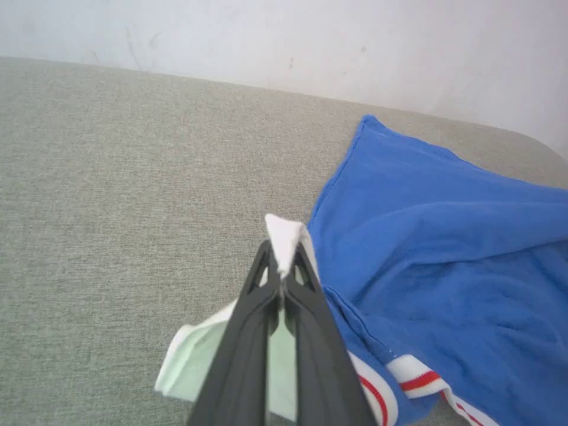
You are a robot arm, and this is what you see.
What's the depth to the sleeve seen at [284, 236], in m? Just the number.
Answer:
0.09
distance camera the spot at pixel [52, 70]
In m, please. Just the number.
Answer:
0.33
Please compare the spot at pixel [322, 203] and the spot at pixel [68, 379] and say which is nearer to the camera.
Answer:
spot at pixel [68, 379]
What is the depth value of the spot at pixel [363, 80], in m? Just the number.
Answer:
0.57
